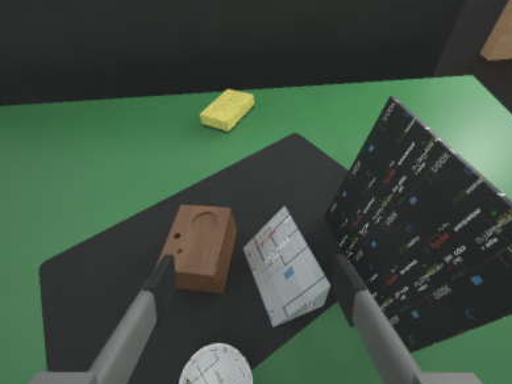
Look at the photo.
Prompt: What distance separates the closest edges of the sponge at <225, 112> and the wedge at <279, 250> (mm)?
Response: 212

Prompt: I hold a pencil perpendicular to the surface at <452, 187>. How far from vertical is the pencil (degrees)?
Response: 76

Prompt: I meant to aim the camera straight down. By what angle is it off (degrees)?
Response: 40

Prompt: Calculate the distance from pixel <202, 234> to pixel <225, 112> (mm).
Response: 246

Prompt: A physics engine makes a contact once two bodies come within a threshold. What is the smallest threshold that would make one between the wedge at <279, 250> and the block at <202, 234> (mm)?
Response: 12

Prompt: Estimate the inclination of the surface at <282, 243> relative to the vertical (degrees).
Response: 45

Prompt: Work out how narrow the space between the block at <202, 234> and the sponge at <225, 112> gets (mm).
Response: 185

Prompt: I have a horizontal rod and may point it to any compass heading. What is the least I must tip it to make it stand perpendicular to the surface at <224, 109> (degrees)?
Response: 90

